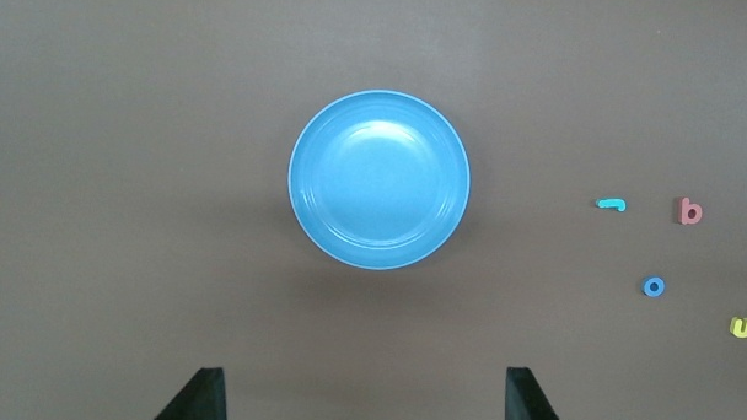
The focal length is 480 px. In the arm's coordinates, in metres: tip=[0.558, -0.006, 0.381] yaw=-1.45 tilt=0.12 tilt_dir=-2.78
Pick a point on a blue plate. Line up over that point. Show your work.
Blue plate: at (377, 165)
Going straight down, the gripper lands at: (378, 186)
Error right in the picture ≈ 0.000 m
Error up in the picture ≈ 0.023 m
Picture right, in the arm's axes = (cos(yaw), sin(yaw)) = (cos(-1.45), sin(-1.45)) = (0.121, -0.993)
Picture up, in the arm's axes = (-sin(yaw), cos(yaw)) = (0.993, 0.121)
Move = error right · picture right + error up · picture up = 0.000 · (0.121, -0.993) + 0.023 · (0.993, 0.121) = (0.023, 0.003) m
Goal = tip + move = (0.558, -0.006) + (0.023, 0.003) = (0.581, -0.003) m
Length of the move = √(0.023² + 0.003²) = 0.023 m
Already lined up (within 0.02 m)? 0.023 ≥ 0.02, so no
